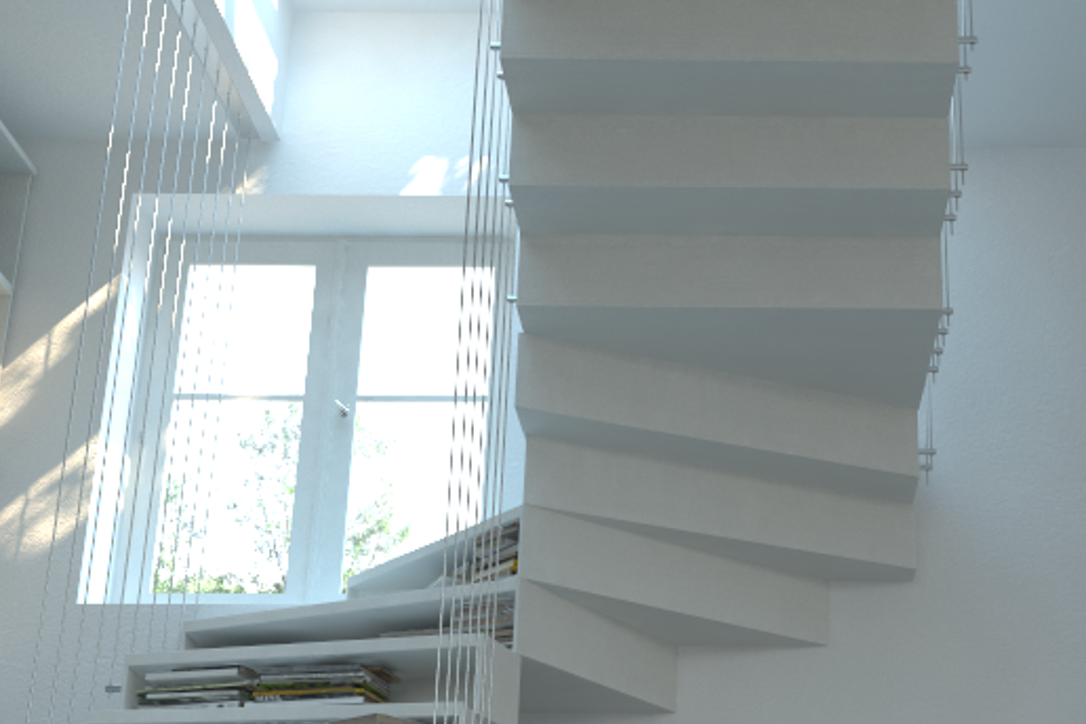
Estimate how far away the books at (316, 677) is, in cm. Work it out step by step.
Edges: (260, 676), (388, 684)
Physical size: about 29.3 cm
Size in the image = sqrt((388 - 260)^2 + (684 - 676)^2) = 128 px
Focal length: about 1870 px
Depth = focal length * physical size / size in the image = 1870 * 29.3 / 128 = 428.1 cm
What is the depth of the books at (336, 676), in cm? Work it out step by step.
Edges: (259, 671), (393, 680)
Physical size: about 30.6 cm
Size in the image = sqrt((393 - 259)^2 + (680 - 671)^2) = 134 px
Depth = focal length * physical size / size in the image = 1870 * 30.6 / 134 = 427.0 cm
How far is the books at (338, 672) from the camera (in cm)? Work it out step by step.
Edges: (260, 670), (396, 680)
Physical size: about 31.5 cm
Size in the image = sqrt((396 - 260)^2 + (680 - 670)^2) = 136 px
Depth = focal length * physical size / size in the image = 1870 * 31.5 / 136 = 433.1 cm
